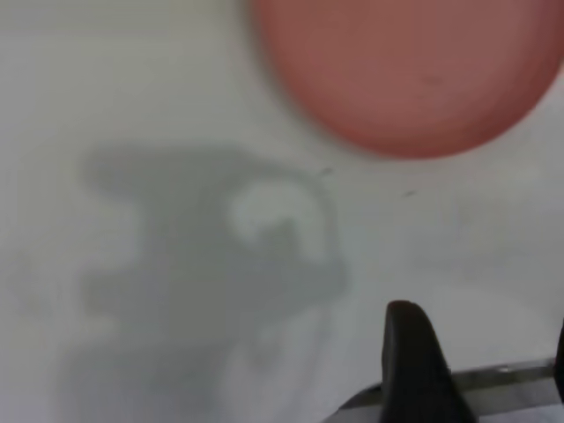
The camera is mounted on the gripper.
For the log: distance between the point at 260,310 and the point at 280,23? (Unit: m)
Approx. 0.172m
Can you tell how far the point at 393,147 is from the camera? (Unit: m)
Approx. 0.334m
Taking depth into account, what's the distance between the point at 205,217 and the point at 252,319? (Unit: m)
Approx. 0.069m
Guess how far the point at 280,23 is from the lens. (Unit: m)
Approx. 0.319m
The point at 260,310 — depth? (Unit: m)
Approx. 0.331m
